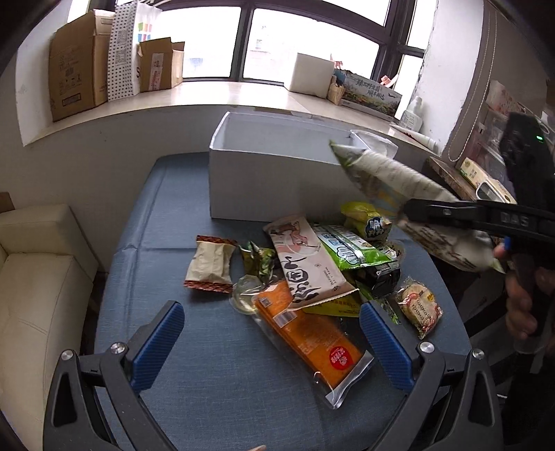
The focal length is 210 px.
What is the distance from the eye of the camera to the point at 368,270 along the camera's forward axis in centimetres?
24.8

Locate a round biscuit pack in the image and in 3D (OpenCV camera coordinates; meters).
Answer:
[420, 305], at (0.222, 0.099, 0.256)

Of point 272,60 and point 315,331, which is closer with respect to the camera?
point 315,331

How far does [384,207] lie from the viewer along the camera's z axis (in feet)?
0.57

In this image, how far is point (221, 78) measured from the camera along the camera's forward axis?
745mm

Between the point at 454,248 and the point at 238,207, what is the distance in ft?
0.94

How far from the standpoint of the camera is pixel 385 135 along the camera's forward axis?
0.51m

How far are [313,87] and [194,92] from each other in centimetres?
47.7

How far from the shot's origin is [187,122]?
0.41 m

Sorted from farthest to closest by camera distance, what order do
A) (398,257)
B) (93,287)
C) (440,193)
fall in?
(93,287) → (398,257) → (440,193)

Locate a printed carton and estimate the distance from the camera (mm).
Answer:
(373, 94), 659 mm

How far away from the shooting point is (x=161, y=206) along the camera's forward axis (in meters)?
0.33

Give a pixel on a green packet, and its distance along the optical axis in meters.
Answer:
(350,246), 0.248 meters

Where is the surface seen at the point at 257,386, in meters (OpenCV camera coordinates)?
(-0.017, 0.151, 0.183)

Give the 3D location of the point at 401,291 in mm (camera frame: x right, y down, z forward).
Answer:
(196, 79, 278)

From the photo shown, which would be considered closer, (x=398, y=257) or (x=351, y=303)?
(x=351, y=303)

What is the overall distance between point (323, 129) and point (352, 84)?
45.5 centimetres

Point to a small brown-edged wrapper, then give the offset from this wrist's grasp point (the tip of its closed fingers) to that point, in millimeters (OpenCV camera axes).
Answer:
(210, 264), offset (-78, -6, 124)

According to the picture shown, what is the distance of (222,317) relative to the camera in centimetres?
22.9

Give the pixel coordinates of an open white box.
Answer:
(274, 184)

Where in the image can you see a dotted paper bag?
[125,52]

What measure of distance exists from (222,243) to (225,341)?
0.13m

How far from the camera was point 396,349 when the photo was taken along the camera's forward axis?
6.8 cm
